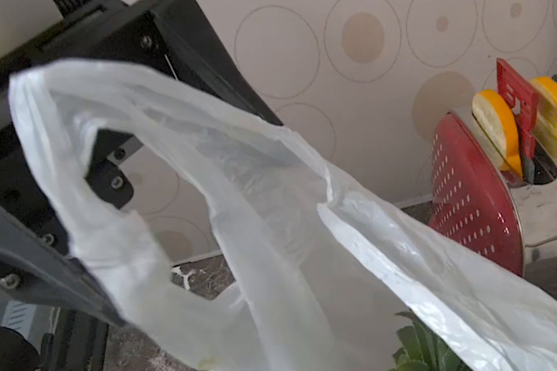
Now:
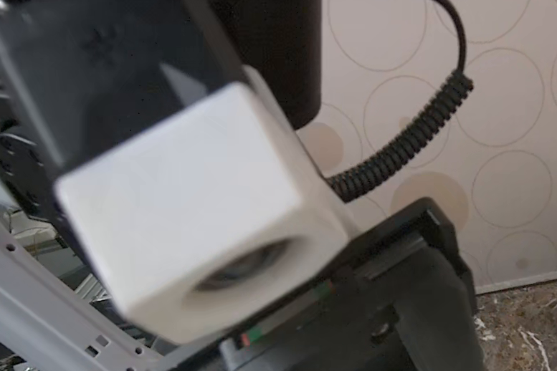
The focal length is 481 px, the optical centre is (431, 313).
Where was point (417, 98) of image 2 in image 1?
hidden
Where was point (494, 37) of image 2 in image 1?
out of view
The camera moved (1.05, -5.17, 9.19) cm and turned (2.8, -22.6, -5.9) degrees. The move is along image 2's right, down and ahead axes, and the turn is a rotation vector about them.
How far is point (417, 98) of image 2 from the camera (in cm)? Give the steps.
Match in image 1: hidden, so can't triangulate
Depth: about 56.0 cm
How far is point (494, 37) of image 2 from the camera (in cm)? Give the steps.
Match in image 1: out of view, so can't triangulate
Depth: about 51.9 cm
